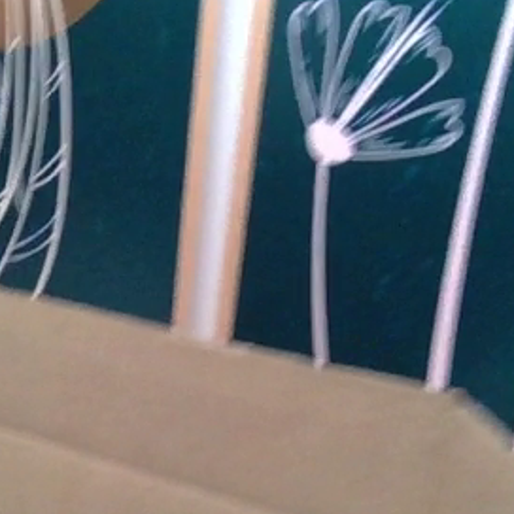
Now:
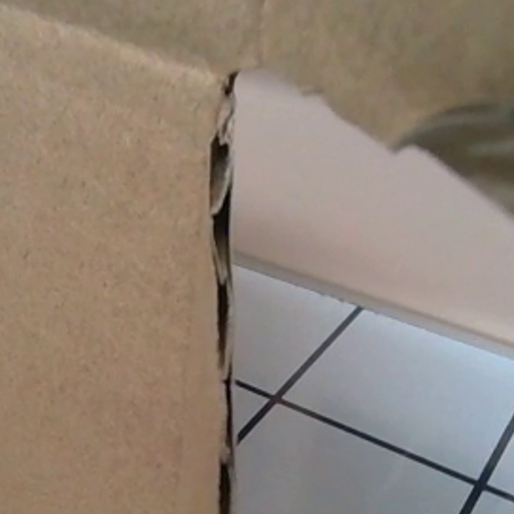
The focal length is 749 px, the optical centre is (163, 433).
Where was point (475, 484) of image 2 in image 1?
out of view
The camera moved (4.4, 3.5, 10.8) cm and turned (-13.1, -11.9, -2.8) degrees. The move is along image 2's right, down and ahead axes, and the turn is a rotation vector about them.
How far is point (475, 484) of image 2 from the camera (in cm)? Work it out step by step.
In image 1: out of view, so can't triangulate
Depth ~ 31.7 cm
